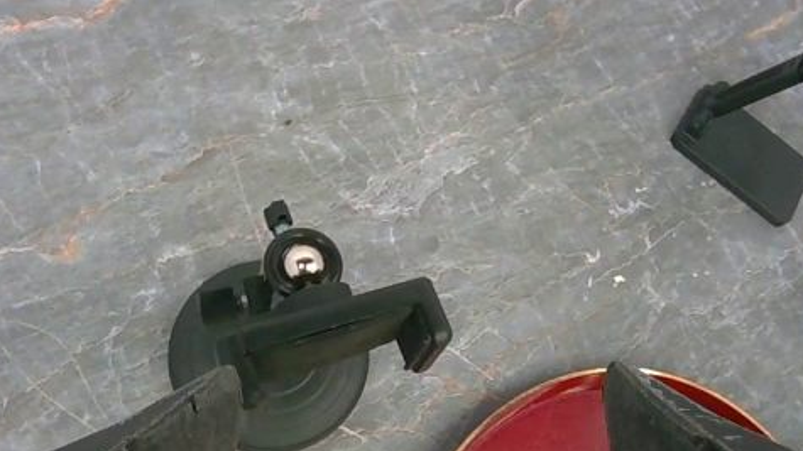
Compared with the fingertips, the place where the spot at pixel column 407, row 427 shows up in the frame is lower.
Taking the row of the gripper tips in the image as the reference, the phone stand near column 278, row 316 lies above it.
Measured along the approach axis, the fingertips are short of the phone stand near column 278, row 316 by 1.9 inches.
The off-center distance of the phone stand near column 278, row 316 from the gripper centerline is 1.8 inches left.
